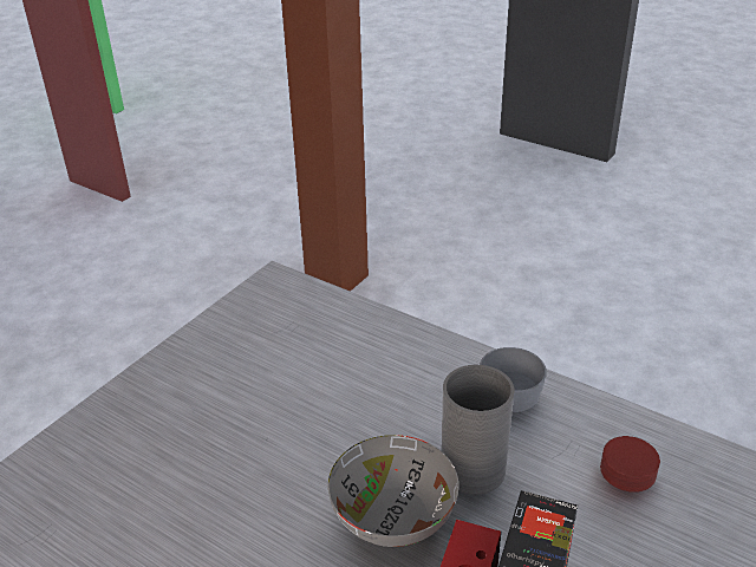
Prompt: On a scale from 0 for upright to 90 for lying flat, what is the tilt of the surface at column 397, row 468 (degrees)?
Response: 40

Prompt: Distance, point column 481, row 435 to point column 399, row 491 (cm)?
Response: 9.7

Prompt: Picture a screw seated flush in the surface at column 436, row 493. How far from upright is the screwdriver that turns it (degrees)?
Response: 49

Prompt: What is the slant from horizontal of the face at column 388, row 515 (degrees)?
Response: 0

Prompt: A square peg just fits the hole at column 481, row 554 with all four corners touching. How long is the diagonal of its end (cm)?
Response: 0.8

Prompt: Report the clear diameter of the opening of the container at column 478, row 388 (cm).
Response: 5.3

